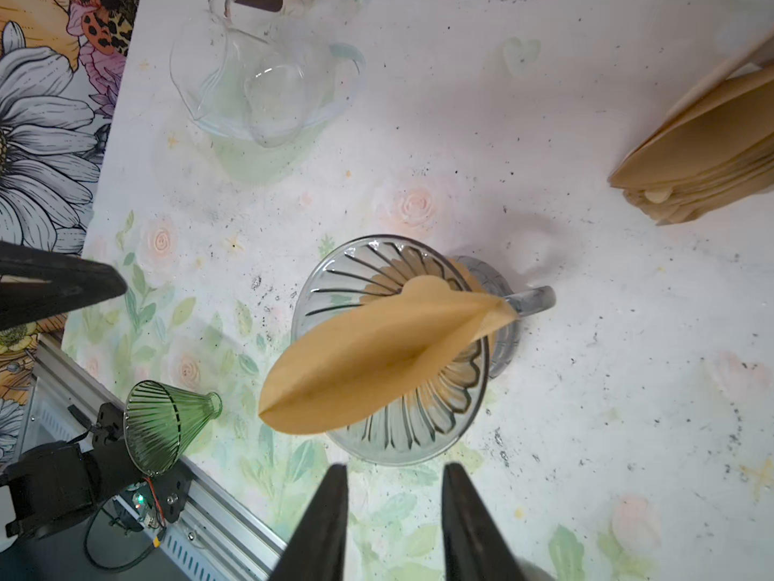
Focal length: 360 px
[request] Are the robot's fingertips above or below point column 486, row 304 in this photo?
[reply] below
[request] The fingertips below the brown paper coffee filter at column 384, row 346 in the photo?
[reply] yes
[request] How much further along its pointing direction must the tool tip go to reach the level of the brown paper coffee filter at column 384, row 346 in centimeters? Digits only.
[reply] 6.0
